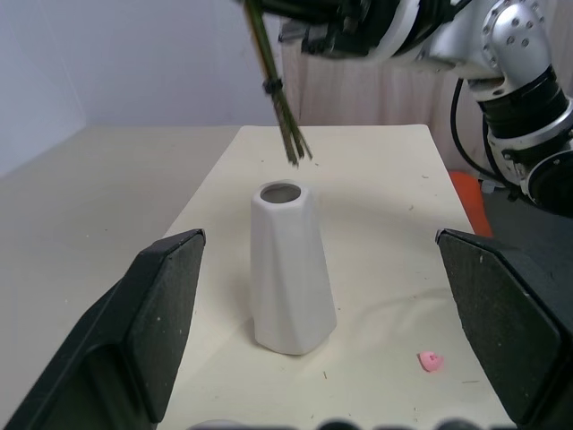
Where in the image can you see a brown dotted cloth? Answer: not in the image
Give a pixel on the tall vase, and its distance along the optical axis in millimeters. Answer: x=292, y=270, 268 millimetres
